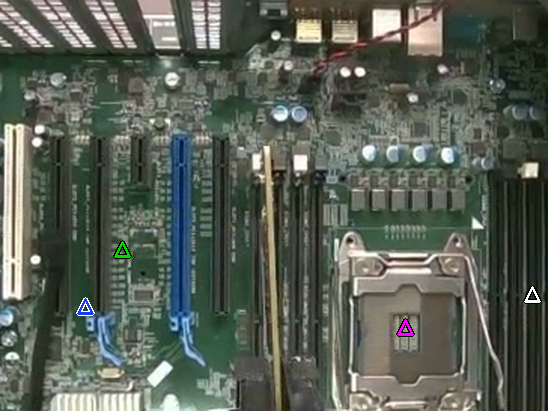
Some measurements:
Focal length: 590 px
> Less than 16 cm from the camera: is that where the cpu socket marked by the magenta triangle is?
No.
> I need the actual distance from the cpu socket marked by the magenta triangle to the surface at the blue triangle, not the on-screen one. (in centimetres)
16.7 cm.
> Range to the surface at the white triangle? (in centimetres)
31.8 cm.
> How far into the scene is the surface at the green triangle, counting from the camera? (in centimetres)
30.3 cm.
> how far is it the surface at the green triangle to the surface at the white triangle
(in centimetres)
21.5 cm.
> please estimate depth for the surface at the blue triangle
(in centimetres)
30.1 cm.
